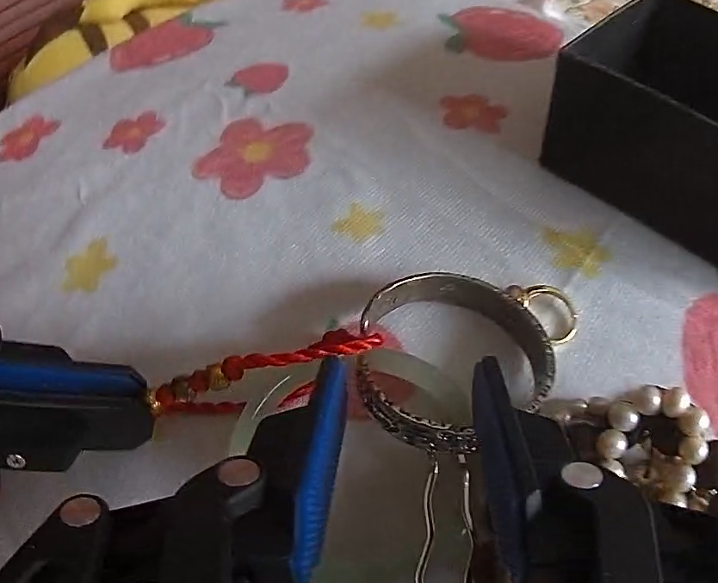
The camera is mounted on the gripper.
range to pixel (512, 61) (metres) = 0.271
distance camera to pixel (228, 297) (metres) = 0.183
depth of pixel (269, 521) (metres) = 0.076
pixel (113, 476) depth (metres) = 0.144
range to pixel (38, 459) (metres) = 0.109
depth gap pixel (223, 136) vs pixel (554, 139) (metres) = 0.043
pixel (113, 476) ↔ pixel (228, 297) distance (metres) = 0.074
